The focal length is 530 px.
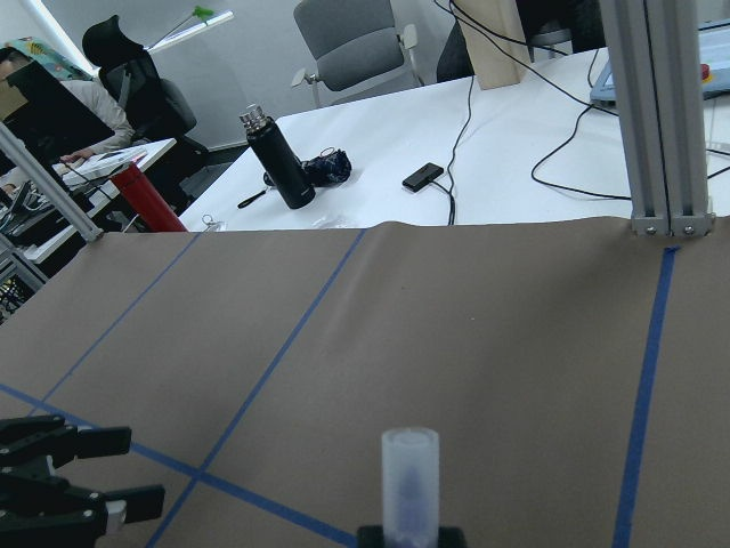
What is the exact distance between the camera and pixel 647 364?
437 millimetres

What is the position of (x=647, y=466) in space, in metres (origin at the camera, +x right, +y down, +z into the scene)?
(0.204, 0.141, 0.380)

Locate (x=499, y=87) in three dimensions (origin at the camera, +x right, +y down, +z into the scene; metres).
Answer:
(0.299, -0.413, 1.177)

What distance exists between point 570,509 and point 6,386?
920mm

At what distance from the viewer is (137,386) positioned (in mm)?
729

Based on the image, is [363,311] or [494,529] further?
[363,311]

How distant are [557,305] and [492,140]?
22.87 inches

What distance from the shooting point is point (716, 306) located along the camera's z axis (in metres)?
0.448

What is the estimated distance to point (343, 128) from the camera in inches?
54.66

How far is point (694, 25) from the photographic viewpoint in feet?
1.274

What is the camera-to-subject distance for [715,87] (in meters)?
0.801

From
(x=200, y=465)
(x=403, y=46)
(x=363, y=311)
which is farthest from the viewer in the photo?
(x=403, y=46)

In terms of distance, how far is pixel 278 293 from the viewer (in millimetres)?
749

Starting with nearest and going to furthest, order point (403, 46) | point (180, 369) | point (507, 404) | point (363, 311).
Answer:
1. point (507, 404)
2. point (363, 311)
3. point (180, 369)
4. point (403, 46)

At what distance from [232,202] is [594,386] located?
1.081m

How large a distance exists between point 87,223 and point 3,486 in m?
0.982

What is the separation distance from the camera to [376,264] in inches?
27.50

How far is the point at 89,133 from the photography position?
1.816 metres

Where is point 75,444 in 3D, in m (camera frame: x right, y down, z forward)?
(-0.219, 0.131, 0.398)

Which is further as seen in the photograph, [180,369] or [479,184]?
[479,184]

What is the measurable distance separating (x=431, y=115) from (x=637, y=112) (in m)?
0.806

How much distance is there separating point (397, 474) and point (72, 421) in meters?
0.735

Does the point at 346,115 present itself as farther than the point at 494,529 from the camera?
Yes
